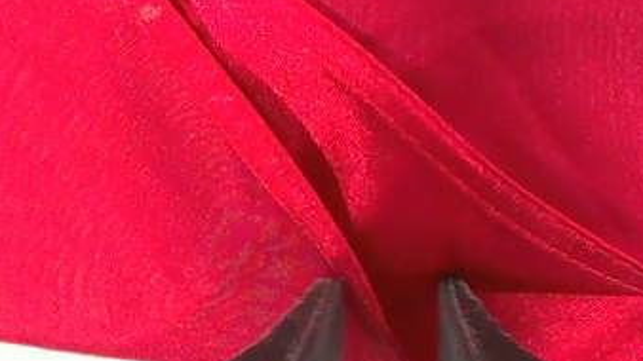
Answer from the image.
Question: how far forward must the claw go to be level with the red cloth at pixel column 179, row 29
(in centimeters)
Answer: 4.2 centimeters

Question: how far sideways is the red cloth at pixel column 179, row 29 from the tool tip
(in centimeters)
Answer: 4.2 centimeters left

